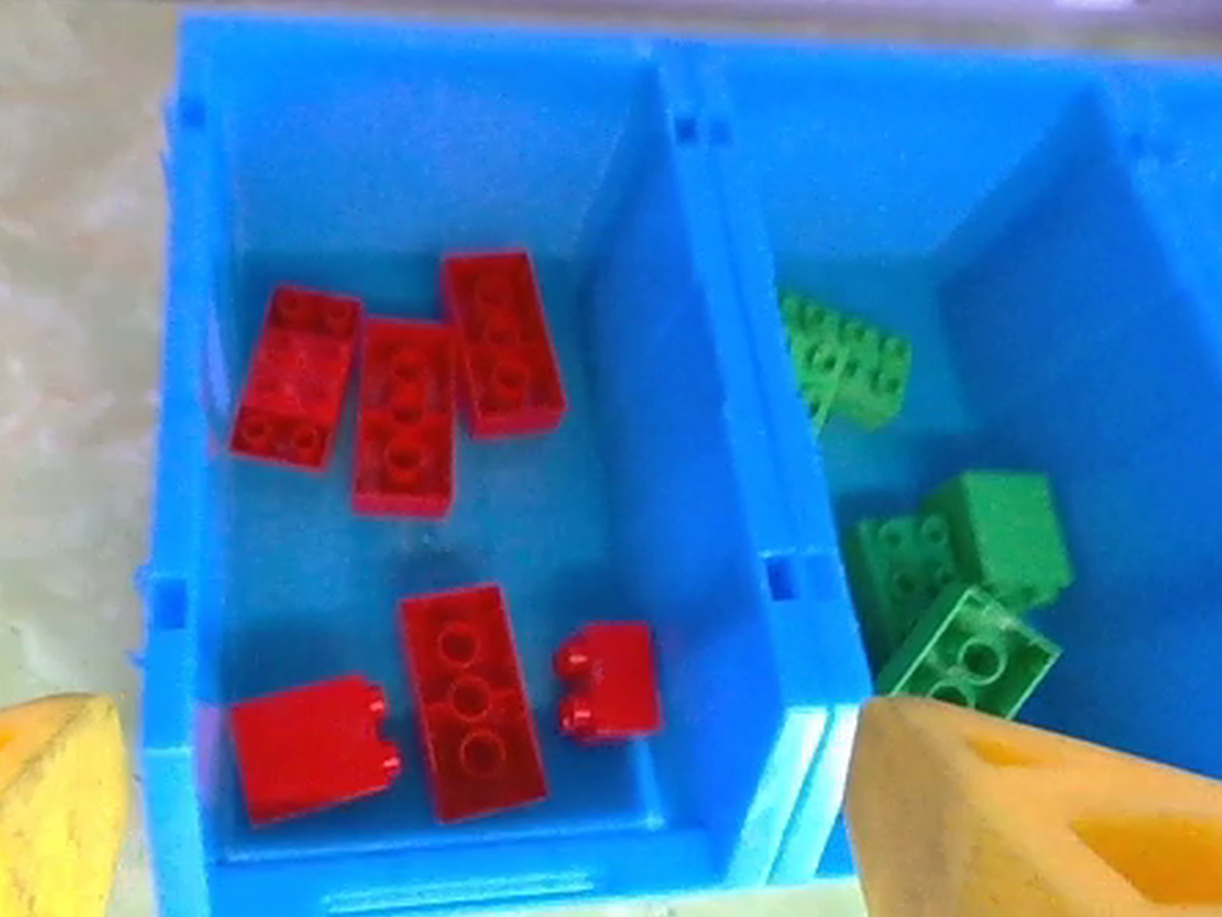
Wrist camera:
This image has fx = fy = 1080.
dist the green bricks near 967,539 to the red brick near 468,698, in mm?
177

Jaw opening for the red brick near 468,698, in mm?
32

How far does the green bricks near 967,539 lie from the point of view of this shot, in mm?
361

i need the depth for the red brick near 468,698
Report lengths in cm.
32.2

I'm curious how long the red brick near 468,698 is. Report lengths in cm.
6.3

